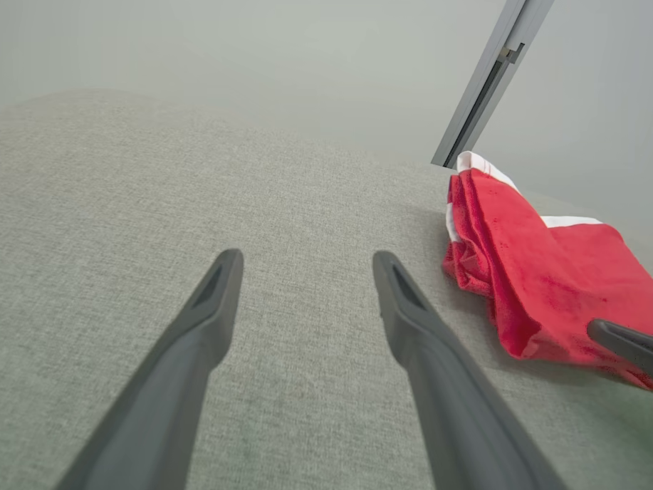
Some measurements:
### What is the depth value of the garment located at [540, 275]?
about 20 centimeters

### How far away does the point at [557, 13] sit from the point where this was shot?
about 57 centimeters

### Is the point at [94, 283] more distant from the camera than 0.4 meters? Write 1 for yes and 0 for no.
0

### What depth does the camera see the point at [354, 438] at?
about 15 centimeters

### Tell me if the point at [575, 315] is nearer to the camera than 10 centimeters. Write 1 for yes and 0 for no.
0

